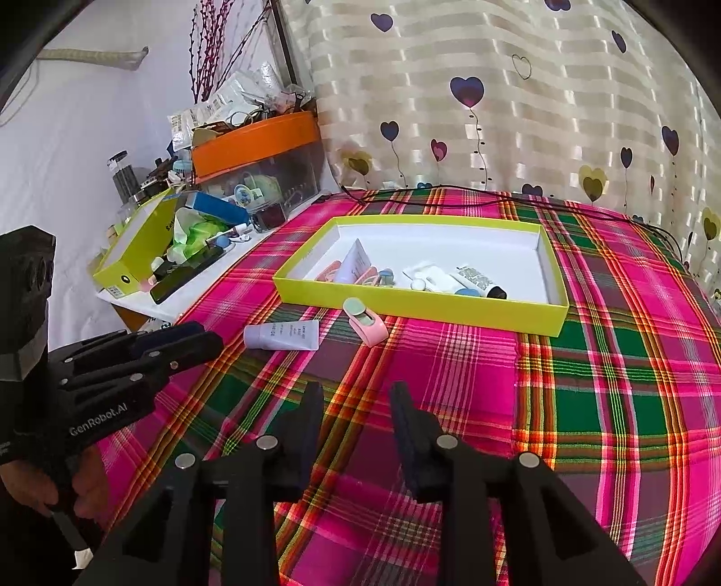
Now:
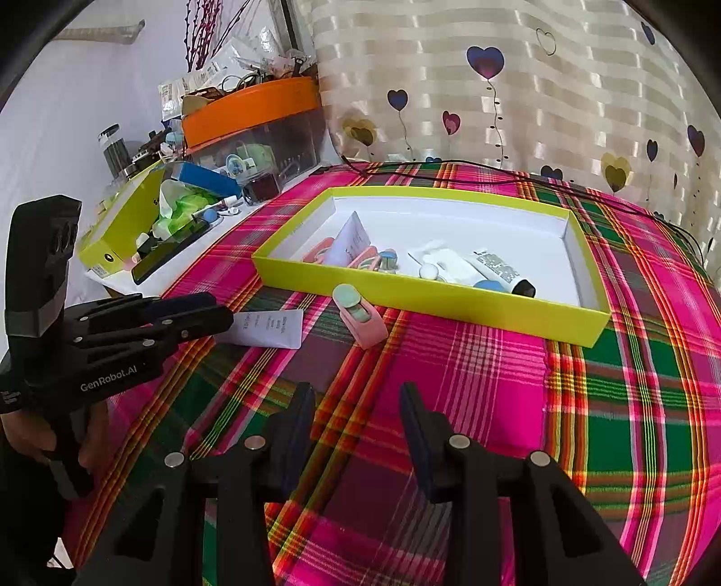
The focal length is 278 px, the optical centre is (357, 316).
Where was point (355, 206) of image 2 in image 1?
[357, 233]
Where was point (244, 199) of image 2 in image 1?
[253, 227]
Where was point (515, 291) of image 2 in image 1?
[489, 295]
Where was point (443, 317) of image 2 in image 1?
[432, 320]
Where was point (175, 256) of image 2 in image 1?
[192, 279]
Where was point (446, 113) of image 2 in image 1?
[434, 141]
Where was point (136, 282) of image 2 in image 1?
[156, 302]
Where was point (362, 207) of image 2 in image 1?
[363, 233]
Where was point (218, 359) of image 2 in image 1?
[247, 362]
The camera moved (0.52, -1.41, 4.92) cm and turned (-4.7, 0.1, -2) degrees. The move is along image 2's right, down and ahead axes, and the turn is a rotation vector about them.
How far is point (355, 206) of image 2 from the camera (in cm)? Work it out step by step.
Match in image 1: (357, 233)
Lens distortion: small
With the camera's turn undone = (357, 233) rotated by (4.7, -0.1, 2) degrees = (360, 208)
Parallax in x = 360 - 355 = 5 px, too small to triangulate
Estimated depth ~ 31.7 cm
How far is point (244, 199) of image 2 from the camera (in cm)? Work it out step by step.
Match in image 1: (253, 227)
Lens distortion: too large to triangulate
Estimated depth ~ 44.7 cm
